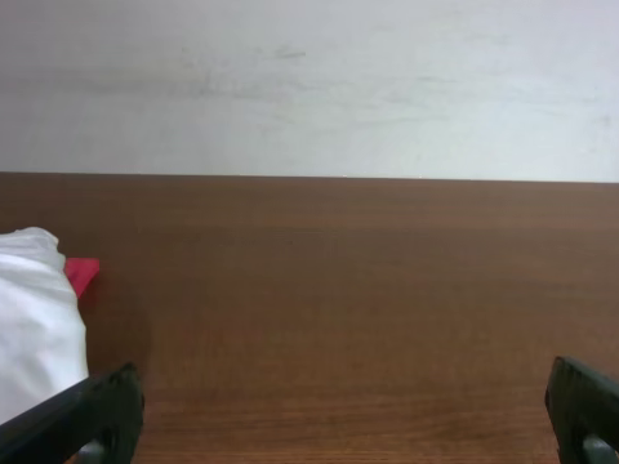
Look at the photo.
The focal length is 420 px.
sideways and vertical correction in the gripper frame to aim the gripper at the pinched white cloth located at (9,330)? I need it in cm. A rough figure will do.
left: 21 centimeters, down: 9 centimeters
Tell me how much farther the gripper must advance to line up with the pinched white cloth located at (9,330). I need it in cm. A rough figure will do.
approximately 13 centimeters
